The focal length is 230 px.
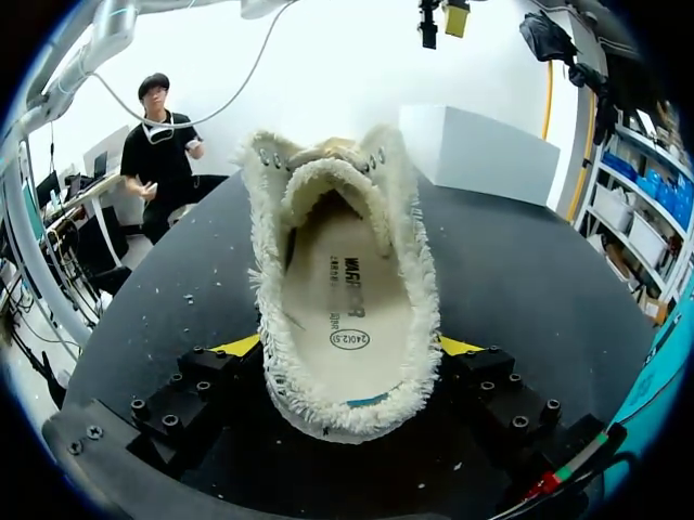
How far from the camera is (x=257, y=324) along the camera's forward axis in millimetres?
126

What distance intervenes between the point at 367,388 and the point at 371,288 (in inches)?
2.14

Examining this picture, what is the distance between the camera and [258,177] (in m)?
0.098

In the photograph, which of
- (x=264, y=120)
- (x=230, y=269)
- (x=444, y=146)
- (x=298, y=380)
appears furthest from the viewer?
(x=264, y=120)

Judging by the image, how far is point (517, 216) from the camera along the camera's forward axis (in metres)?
0.290

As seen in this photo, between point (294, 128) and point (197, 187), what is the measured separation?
2.357ft

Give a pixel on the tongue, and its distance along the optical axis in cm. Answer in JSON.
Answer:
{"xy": [326, 172], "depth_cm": 10.8}

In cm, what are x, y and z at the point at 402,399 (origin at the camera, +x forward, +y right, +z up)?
(6.6, 1.8, -4.9)

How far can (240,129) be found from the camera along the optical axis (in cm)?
127.3

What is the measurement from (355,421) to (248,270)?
138mm

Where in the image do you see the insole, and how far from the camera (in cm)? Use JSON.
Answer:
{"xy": [342, 309], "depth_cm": 11.0}

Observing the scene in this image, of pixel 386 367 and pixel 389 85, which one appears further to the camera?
pixel 389 85

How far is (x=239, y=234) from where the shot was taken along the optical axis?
0.682ft

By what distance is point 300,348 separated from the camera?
0.091 metres

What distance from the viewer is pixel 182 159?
93.4cm

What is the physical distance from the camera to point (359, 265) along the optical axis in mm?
130

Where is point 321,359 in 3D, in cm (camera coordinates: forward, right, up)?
(8.8, -1.1, -4.2)

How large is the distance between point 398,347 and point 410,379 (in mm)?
18

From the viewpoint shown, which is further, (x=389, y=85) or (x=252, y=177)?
(x=389, y=85)
